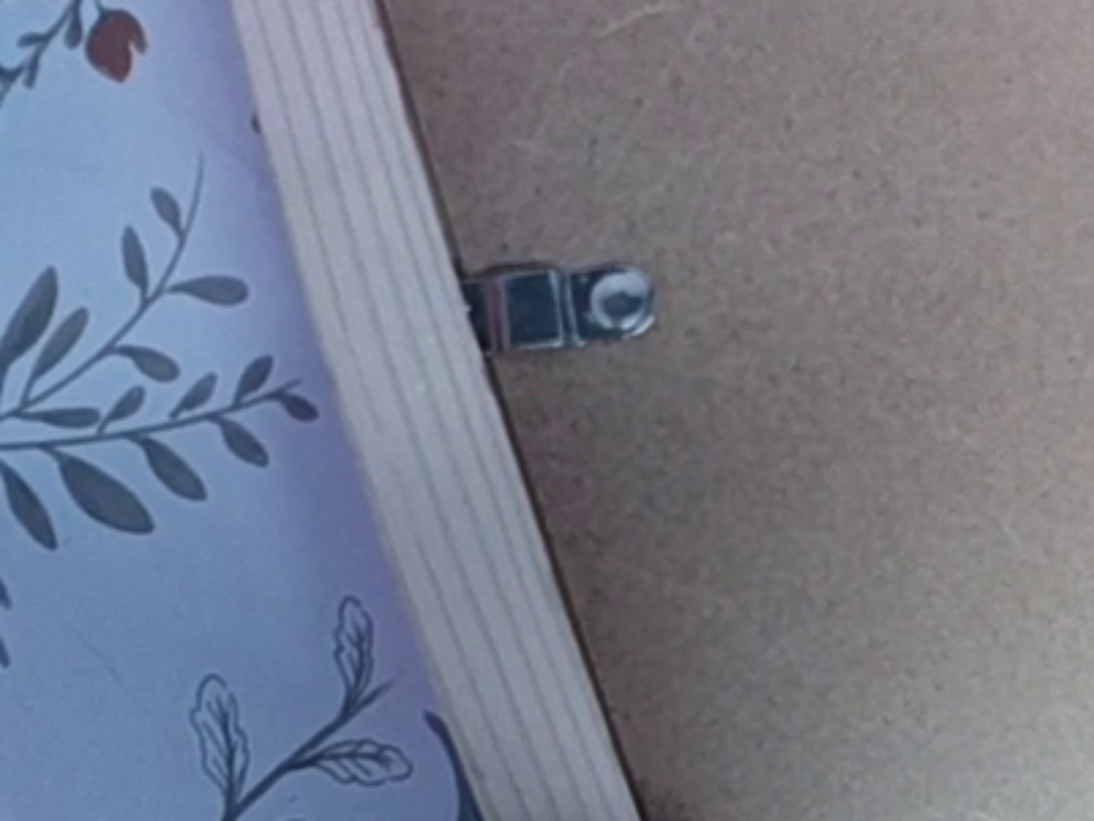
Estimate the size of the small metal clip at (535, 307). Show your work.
True span ≈ 1.9 cm
Edge pixels: (471, 311), (653, 300)
Apparent span = √((653 − 471)² + (311 − 300)²) = 182 px
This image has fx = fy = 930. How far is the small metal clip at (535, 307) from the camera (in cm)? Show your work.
Distance from the camera = focal length × true span ÷ apparent span = 930 × 1.9 ÷ 182 = 9.7 cm
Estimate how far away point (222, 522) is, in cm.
9.9
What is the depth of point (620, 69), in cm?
9.9
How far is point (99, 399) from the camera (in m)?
0.097
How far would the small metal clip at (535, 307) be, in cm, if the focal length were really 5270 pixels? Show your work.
Distance from the camera = focal length × true span ÷ apparent span = 5270 × 1.9 ÷ 182 = 55.0 cm
